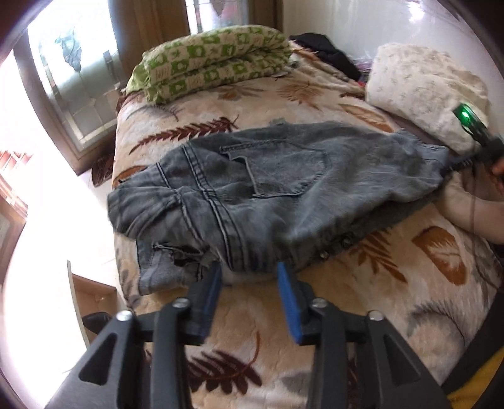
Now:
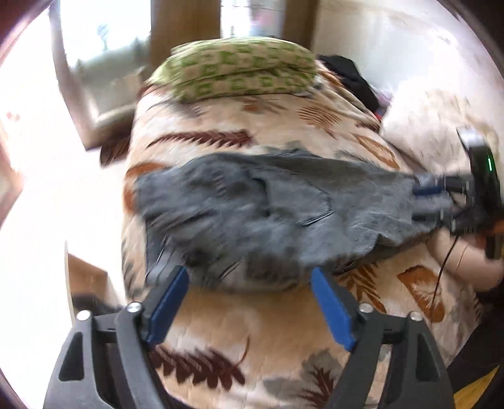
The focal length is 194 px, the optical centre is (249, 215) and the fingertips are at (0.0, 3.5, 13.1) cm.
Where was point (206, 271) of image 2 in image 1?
[199, 266]
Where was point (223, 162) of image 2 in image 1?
[199, 147]
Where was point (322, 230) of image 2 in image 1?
[315, 199]
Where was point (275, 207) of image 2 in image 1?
[258, 183]
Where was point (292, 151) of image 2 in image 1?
[276, 125]
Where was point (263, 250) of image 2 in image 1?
[246, 232]
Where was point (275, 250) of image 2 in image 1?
[260, 230]
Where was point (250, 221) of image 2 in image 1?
[233, 203]
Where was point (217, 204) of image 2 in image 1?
[193, 191]
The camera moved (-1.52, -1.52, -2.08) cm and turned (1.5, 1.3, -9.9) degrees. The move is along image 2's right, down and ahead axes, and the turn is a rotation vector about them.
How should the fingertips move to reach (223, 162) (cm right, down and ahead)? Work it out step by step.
Same point in image 1: (199, 147)
Lens distortion: too large to triangulate
Depth by eye ≈ 25.0 cm
Right of the camera ≈ -3.4 cm
Down from the camera ≈ -7.2 cm
Offset = (right, down, depth) − fingertips = (-3.4, -7.2, 25.0) − (0.0, 3.5, 13.1) = (-3.4, -10.7, 11.9) cm
Would the fingertips close on that exact spot? no
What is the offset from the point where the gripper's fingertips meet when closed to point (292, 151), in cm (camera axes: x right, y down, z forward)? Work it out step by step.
Same point in image 1: (276, 125)
Lens distortion: too large to triangulate
Depth by eye ≈ 31.8 cm
Right of the camera ≈ 7.6 cm
Down from the camera ≈ -11.2 cm
Offset = (right, down, depth) − fingertips = (7.6, -11.2, 31.8) − (0.0, 3.5, 13.1) = (7.6, -14.7, 18.7) cm
Would the fingertips close on that exact spot? no
